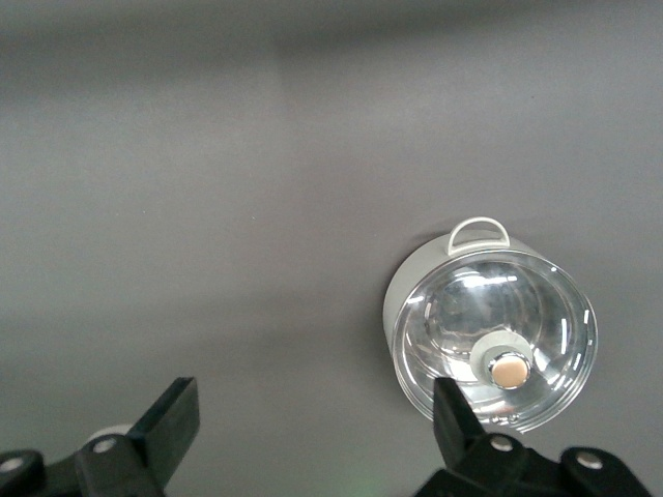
How far from the camera would you say point (177, 19) is? Report lengths in meters.
=> I'd say 0.535m.
Using depth, how far is point (368, 452) from point (144, 55)? Report lengths in meters.
=> ~0.690m
What's the camera's distance to point (368, 452)? Report lengths in meters.
=> It's about 0.658m away.
